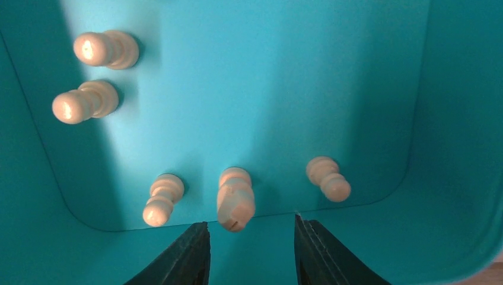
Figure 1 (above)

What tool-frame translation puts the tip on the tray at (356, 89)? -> 1.8 inches right, 1.7 inches up and 2.0 inches forward
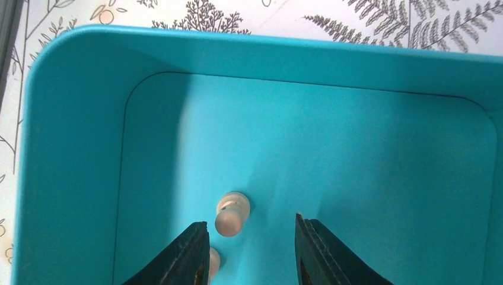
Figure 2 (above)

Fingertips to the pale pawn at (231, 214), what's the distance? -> approx. 0.5 inches
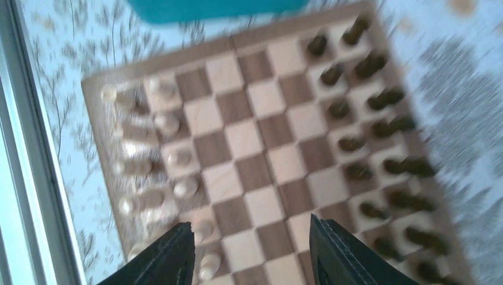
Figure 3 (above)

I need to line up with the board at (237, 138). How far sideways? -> 0.8 inches left
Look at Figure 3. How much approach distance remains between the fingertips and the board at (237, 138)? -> approx. 5.4 inches
